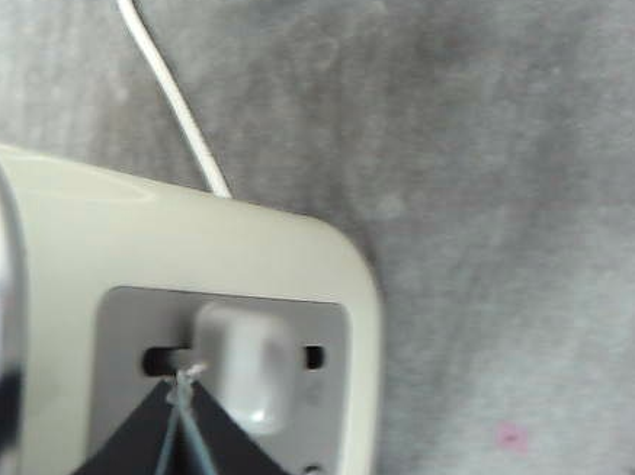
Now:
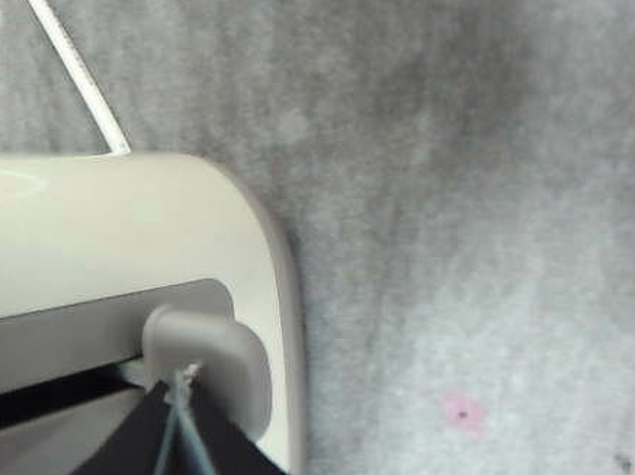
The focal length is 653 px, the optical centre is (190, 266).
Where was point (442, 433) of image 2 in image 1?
[493, 453]
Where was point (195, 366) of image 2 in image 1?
moved
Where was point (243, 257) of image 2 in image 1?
[358, 292]
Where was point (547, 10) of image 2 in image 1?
[600, 149]
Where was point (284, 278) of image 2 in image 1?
[379, 316]
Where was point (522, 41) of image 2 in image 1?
[581, 167]
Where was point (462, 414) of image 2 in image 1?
[510, 438]
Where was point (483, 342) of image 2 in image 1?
[533, 381]
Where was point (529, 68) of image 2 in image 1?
[585, 186]
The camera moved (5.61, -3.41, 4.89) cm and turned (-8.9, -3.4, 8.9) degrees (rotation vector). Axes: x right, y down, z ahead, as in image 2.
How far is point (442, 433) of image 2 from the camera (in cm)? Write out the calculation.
Same point in image 1: (493, 453)
Lens distortion: small
Without the rotation = (493, 453) rotated by (8.9, 3.4, -8.9) degrees = (550, 300)
Parallax in y = 300 - 433 = -133 px
Pixels from centre = 300 - 266 = 34 px
Depth = (focal length * move down - pixels from centre * move ahead) / parallax = (653 * (-3.41) - 34 * 4.89) / (-133) = (-2226.73 - 166.26) / (-133) = -2392.99 / (-133) = 18.0 cm
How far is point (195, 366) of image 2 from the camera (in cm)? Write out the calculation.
Same point in image 1: it moved, so can't triangulate
Estimated depth: about 13.4 cm
